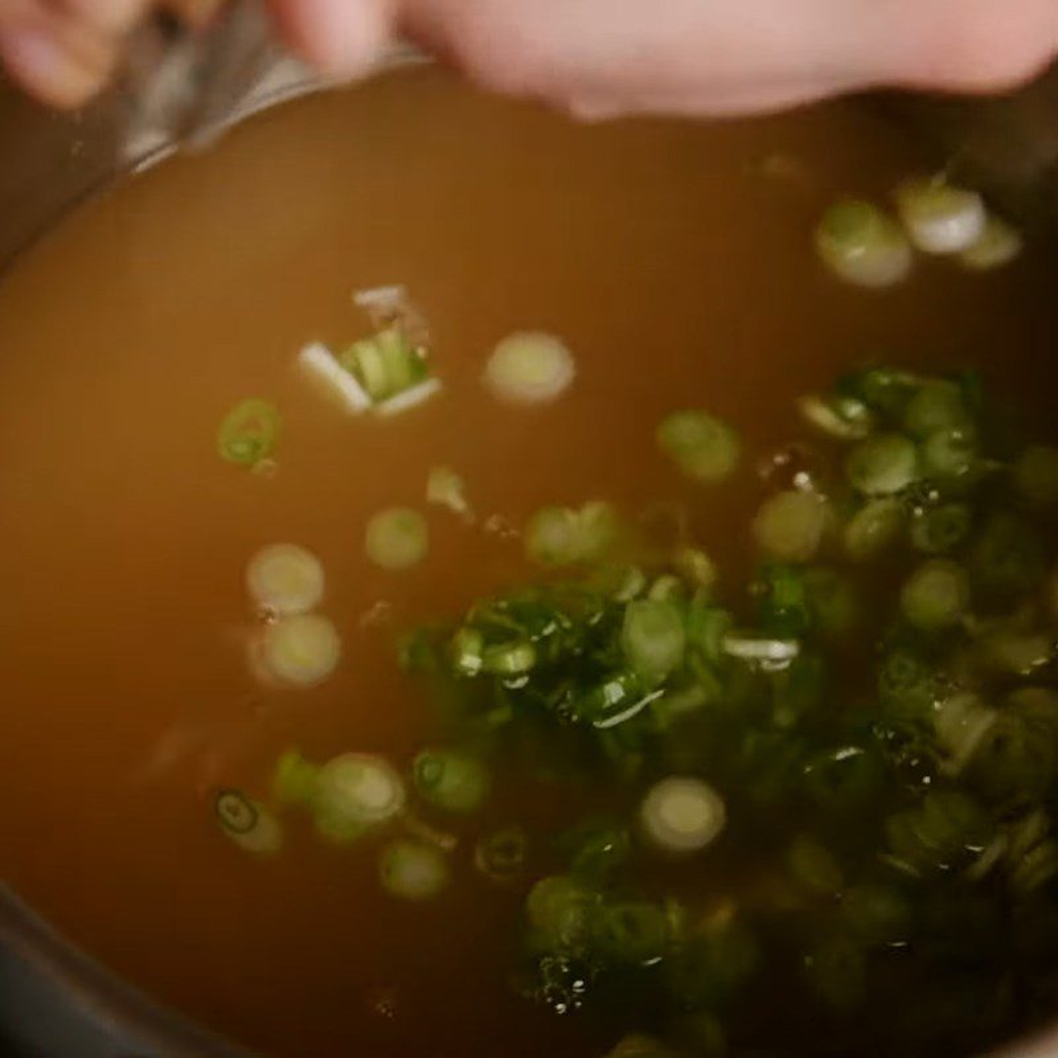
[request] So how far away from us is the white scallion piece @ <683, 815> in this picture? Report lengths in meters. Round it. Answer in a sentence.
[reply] The white scallion piece @ <683, 815> sits about 0.32 m away.
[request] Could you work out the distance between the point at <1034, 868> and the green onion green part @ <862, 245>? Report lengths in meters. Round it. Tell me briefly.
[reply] Best guess: 0.09 m.
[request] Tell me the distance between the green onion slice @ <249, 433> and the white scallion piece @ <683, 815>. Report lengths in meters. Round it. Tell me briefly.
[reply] Around 0.07 m, point to point.
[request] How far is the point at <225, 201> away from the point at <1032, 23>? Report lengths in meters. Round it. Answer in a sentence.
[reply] It's about 0.13 m.
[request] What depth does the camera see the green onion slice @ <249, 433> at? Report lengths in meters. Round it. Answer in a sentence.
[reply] Its depth is about 0.35 m.
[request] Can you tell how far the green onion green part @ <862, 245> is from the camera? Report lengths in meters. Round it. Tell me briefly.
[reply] 0.37 m.
